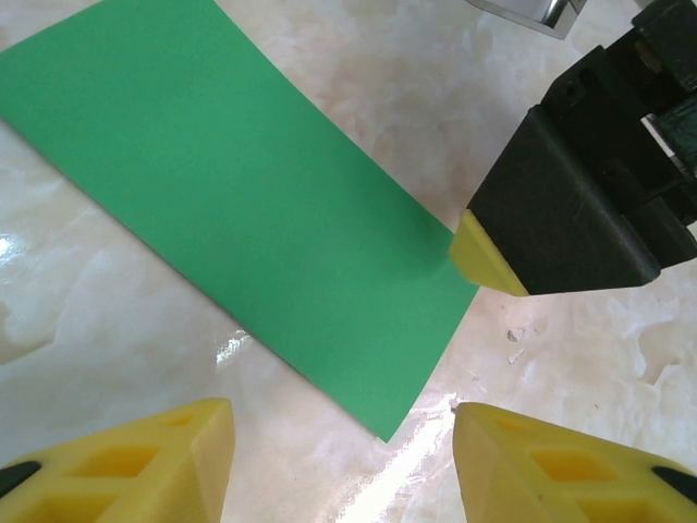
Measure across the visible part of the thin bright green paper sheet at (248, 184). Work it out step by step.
Physical span ≈ 19.9 cm
Edges: (63, 22), (441, 353)
Span in pixels = sqrt((441 - 63)^2 + (353 - 22)^2) = 502 px
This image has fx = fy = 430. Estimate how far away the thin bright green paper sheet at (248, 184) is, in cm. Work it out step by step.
Depth = focal length * physical span / span in pixels = 430 * 19.9 / 502 = 17.0 cm
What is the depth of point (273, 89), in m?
0.187
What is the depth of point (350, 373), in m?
0.169
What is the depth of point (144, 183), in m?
0.158
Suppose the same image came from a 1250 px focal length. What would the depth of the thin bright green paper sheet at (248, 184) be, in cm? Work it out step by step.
Depth = focal length * physical span / span in pixels = 1250 * 19.9 / 502 = 49.6 cm
